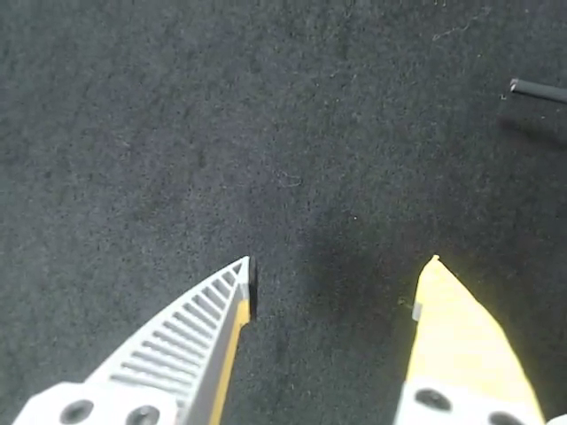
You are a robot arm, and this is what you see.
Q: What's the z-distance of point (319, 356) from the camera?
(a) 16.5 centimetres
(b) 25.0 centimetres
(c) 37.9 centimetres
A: (a)
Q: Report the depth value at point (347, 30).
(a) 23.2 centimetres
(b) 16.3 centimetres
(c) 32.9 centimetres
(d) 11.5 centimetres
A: (b)
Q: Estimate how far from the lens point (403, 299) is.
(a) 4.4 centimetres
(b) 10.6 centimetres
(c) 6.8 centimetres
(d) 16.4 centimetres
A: (d)
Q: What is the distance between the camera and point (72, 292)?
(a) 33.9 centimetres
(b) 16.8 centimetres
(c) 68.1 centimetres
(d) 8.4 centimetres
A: (b)
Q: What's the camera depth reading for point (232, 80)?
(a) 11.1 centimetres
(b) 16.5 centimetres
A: (b)
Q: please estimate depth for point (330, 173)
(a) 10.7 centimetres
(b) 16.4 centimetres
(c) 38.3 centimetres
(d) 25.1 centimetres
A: (b)
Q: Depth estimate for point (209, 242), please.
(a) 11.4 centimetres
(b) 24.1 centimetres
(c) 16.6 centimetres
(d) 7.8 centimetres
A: (c)
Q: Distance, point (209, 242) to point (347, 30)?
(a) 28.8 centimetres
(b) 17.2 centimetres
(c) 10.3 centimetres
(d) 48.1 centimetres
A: (c)
